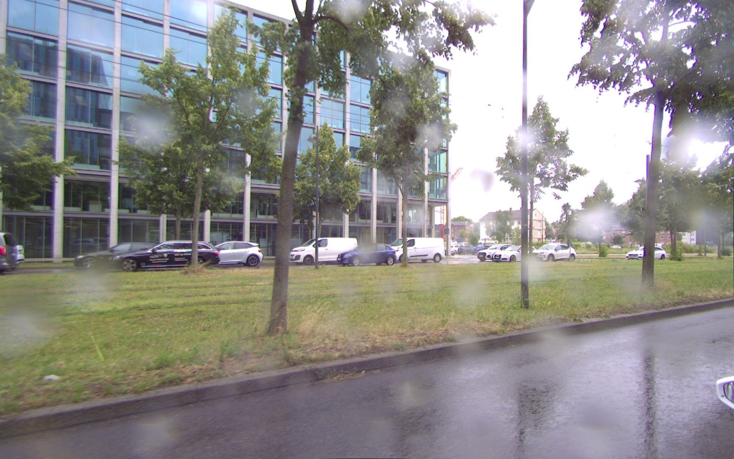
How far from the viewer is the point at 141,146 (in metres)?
24.8

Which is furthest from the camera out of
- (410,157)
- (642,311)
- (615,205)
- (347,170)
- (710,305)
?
(615,205)

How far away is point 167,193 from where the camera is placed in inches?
954

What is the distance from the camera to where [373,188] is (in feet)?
150

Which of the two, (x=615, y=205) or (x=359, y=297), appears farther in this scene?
(x=615, y=205)

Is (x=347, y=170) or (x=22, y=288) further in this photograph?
(x=347, y=170)

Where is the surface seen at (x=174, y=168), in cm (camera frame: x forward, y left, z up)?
(2473, 1284, 403)

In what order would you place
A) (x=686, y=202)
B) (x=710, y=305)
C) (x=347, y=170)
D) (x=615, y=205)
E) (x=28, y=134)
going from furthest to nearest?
(x=615, y=205), (x=686, y=202), (x=347, y=170), (x=28, y=134), (x=710, y=305)

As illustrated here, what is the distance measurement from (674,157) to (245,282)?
41153 mm

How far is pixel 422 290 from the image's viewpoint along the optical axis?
953 centimetres

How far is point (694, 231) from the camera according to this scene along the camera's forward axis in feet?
200

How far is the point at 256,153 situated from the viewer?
1608 centimetres

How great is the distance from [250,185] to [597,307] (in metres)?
36.2

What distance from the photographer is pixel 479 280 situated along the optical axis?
1200 centimetres

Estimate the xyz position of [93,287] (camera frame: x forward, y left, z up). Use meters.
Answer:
(9.48, 6.97, -1.32)

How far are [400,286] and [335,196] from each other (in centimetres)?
2095

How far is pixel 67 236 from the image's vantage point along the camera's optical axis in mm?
32675

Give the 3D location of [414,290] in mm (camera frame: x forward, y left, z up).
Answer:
(9584, -1143, -1425)

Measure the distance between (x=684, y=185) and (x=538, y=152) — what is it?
21.2m

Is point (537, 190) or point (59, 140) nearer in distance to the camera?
point (537, 190)

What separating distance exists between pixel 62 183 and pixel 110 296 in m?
30.6

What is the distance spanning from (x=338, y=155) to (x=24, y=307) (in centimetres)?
2446

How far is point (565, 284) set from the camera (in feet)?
37.7
